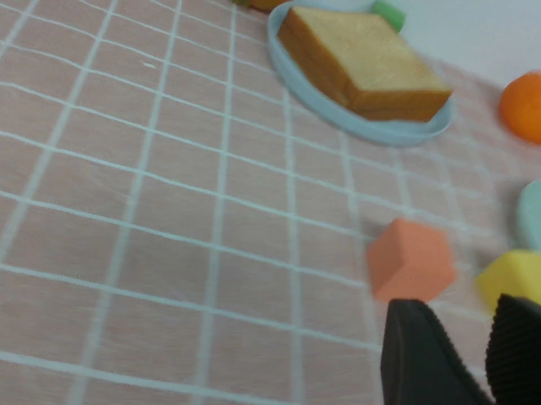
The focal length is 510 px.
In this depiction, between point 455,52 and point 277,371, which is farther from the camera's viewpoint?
point 455,52

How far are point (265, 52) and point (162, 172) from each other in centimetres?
22.7

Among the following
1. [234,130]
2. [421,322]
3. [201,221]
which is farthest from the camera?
[234,130]

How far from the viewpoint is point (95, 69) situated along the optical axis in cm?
33.9

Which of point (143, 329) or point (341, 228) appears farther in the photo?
point (341, 228)

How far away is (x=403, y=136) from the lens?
43.3 centimetres

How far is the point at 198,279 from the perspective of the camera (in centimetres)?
27.2

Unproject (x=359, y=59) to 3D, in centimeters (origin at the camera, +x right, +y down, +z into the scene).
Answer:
(7.6, -12.2, 43.8)

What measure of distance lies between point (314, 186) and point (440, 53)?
0.30m

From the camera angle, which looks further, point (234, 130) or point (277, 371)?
point (234, 130)

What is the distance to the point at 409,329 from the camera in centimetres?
9.9

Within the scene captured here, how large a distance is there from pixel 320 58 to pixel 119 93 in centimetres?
17.8

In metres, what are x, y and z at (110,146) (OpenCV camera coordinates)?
(-0.094, -0.033, 0.299)

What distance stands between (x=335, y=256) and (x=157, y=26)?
0.24 metres

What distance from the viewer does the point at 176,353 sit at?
235 mm

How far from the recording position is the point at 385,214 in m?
0.41

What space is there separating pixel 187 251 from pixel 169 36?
224 mm

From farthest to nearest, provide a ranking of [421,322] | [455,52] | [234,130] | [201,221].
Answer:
[455,52]
[234,130]
[201,221]
[421,322]

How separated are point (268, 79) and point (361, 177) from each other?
0.12 m

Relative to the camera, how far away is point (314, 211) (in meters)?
0.37

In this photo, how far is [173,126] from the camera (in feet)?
1.14

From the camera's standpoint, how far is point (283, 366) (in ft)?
0.87

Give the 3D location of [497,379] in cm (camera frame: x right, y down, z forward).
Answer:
(5.0, 3.9, 11.4)
